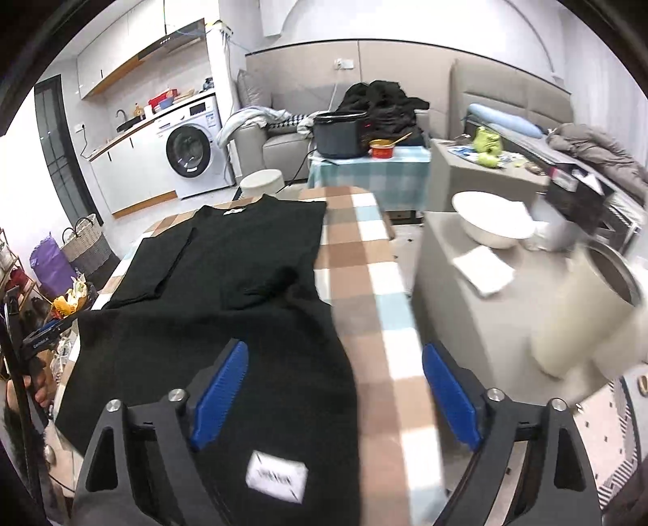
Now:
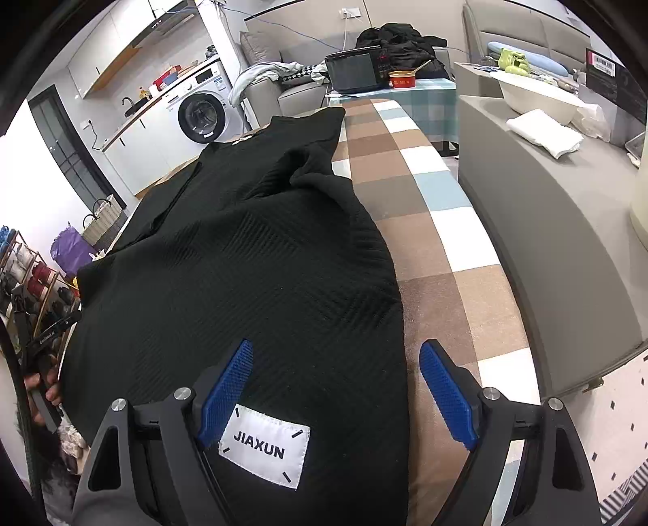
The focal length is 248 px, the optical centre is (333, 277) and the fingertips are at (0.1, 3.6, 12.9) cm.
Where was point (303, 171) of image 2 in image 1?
[293, 289]
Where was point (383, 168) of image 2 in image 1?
[353, 285]
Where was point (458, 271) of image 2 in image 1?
[397, 379]
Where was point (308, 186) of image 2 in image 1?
[298, 307]
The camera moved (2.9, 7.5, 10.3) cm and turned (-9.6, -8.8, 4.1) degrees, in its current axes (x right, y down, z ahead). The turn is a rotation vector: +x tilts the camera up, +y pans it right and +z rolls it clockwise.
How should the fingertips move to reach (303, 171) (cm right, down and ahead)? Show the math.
In image 1: (293, 289)
Lens distortion: too large to triangulate
Depth ≈ 25.0 cm
Right of the camera ≈ -3.2 cm
Down from the camera ≈ -11.4 cm
From the fingertips = (right, down, depth) − fingertips = (-3.2, -11.4, 25.0) − (0.1, 3.6, 12.9) = (-3.3, -15.0, 12.1) cm
Between the fingers? no
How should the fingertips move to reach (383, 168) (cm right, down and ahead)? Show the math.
In image 1: (353, 285)
Lens distortion: too large to triangulate
Depth ≈ 28.0 cm
Right of the camera ≈ 6.2 cm
Down from the camera ≈ -13.5 cm
From the fingertips = (right, down, depth) − fingertips = (6.2, -13.5, 28.0) − (0.1, 3.6, 12.9) = (6.1, -17.1, 15.1) cm
Between the fingers? no
